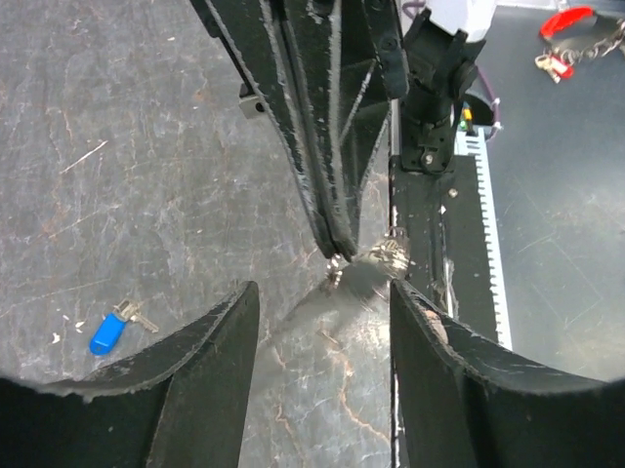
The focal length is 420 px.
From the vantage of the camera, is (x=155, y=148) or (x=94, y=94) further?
(x=94, y=94)

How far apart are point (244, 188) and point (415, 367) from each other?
0.446 m

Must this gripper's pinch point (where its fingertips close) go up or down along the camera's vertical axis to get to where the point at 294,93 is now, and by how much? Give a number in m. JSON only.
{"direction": "up", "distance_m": 0.065}

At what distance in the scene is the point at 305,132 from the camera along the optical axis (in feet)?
0.453

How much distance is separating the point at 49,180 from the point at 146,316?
0.224 meters

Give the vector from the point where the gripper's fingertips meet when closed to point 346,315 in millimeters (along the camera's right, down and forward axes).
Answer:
(34, 70, 311)

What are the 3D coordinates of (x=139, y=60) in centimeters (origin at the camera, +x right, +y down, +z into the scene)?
(-25.1, -25.2, 62.0)

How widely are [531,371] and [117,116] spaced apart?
0.613m

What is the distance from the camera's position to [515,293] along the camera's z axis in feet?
1.546

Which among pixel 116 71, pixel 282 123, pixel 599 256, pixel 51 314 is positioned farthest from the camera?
pixel 116 71

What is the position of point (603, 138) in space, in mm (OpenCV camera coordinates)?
(408, -134, 573)

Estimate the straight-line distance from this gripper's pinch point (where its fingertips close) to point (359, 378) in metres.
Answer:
0.315

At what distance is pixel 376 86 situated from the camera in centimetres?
17.8

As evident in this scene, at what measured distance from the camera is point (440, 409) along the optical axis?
0.267 feet

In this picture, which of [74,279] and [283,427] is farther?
[74,279]

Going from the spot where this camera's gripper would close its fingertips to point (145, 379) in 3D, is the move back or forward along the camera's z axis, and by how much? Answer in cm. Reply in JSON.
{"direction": "back", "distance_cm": 8.0}

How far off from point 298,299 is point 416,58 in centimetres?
30.0

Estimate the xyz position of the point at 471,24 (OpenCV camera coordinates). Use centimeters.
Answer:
(16.2, -21.3, 42.1)

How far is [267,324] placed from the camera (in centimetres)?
45.5

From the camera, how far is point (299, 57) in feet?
0.438

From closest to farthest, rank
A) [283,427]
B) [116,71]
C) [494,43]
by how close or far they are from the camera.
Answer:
[283,427] < [116,71] < [494,43]

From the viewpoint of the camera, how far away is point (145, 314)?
1.499 ft

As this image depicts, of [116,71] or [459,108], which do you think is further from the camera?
[116,71]

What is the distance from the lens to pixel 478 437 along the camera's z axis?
6.2 centimetres

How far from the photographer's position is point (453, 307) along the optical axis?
462 mm

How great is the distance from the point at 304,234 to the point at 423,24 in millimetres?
265
